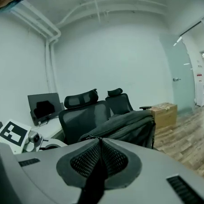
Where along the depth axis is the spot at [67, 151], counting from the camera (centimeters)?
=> 5.9 cm or so.
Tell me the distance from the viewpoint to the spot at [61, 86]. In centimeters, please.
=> The depth is 160.7 cm.
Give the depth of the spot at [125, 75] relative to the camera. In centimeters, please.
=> Close to 153.9 cm.
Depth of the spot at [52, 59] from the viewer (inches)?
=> That's 56.5 in.
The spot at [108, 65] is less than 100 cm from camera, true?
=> nope
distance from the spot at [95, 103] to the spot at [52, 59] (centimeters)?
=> 186.9 cm
